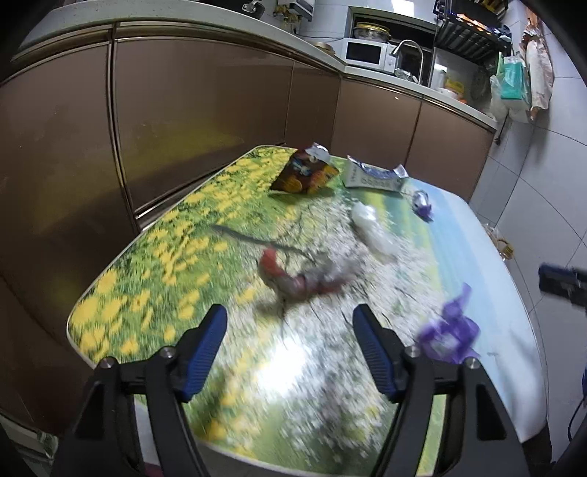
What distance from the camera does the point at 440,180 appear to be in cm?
101.6

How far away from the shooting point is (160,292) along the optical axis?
0.612 feet

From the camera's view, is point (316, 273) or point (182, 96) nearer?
point (316, 273)

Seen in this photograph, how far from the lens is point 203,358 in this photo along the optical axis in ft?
0.254

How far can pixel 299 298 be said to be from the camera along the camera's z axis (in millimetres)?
202

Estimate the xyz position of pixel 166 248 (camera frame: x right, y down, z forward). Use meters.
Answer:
(-0.144, 0.001, 0.233)

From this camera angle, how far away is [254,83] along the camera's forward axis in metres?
0.445

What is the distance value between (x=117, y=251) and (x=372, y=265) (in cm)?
40.2

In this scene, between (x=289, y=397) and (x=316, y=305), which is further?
(x=316, y=305)

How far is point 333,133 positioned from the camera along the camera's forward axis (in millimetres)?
1168

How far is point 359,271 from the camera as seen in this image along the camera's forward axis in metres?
0.237

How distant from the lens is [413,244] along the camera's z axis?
28.5 cm

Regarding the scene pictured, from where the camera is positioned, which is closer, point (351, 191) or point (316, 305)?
point (316, 305)

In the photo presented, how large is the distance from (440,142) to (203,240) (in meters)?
1.234

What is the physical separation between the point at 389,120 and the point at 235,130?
915mm

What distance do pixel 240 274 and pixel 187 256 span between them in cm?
6.6

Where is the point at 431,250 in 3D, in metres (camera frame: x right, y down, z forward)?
(0.205, 0.004, 0.282)

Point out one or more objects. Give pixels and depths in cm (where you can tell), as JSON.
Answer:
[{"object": "red-and-clear wrapper", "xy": [294, 281]}, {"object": "orange snack packet", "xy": [305, 176], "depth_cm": 33.2}, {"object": "small purple scrap", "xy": [422, 204], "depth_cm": 34.6}, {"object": "crumpled clear bag", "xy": [371, 228]}, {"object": "purple wrapper", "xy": [449, 332], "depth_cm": 14.0}, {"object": "flattened white carton", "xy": [374, 178], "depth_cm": 38.8}]
